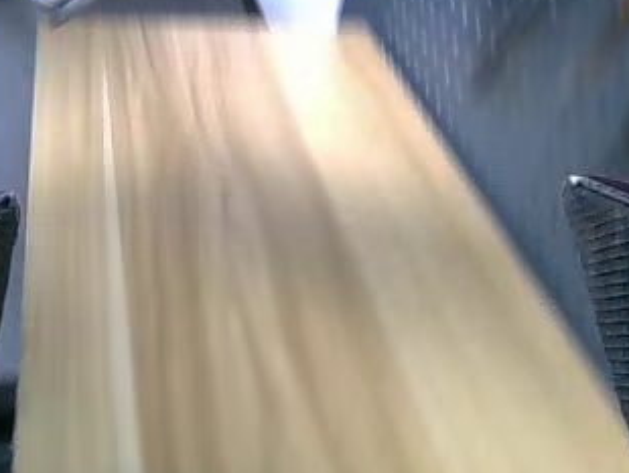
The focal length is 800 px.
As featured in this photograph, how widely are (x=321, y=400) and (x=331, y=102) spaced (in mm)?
282

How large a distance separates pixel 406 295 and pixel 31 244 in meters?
0.210

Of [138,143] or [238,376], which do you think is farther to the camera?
[138,143]

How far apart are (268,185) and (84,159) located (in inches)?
4.71

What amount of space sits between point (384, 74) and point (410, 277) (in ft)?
0.785

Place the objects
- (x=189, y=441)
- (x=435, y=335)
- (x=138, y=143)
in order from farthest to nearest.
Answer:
(x=138, y=143) → (x=435, y=335) → (x=189, y=441)

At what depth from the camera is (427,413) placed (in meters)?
0.394

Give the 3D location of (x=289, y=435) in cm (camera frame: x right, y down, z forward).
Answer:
(-1.2, 8.8, 36.8)

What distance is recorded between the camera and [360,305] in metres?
0.442

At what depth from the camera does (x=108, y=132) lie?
525 mm

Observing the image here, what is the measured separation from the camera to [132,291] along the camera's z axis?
0.416 metres

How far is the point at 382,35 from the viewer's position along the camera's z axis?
697 millimetres

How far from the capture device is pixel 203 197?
0.487 m

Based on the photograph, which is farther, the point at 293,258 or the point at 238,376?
the point at 293,258

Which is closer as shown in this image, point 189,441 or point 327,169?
point 189,441

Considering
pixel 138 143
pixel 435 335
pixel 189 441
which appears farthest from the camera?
pixel 138 143

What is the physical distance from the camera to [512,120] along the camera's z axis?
505mm

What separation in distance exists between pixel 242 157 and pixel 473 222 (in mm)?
154

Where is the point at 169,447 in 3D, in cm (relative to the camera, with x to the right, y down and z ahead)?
(-6.3, 9.0, 34.9)

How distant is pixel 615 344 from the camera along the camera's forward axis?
0.101 m

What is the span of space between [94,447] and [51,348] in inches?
2.40

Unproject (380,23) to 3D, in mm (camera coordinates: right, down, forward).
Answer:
(58, -189, 703)

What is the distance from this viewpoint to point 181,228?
461 millimetres
